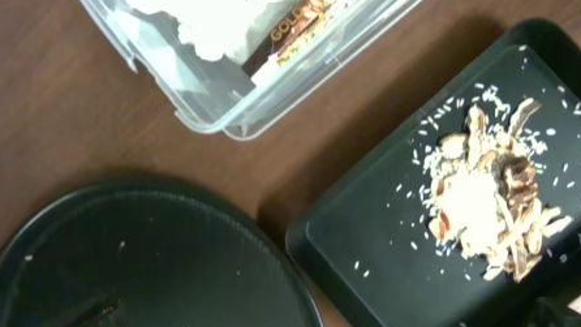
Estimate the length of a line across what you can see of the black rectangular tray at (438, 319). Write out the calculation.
Physical span ≈ 18.9 cm
Opposite edges: (409, 119), (568, 301)
Apparent span = √((568 − 409)² + (301 − 119)²) = 242 px
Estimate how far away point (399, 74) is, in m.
0.368
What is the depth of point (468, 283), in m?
0.362
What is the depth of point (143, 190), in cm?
40.0
